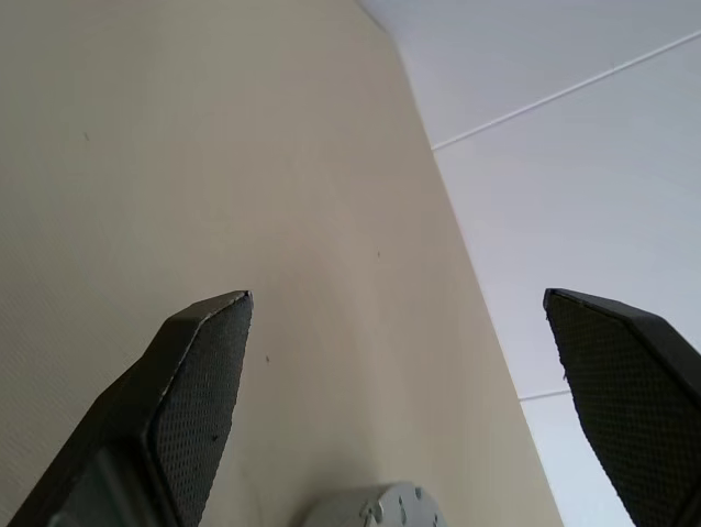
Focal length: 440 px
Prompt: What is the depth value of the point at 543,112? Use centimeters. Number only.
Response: 63.1

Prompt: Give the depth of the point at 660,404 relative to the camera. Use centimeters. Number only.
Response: 6.6

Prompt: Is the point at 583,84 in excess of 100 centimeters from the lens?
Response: nope

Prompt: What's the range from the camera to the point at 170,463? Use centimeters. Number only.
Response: 6.1

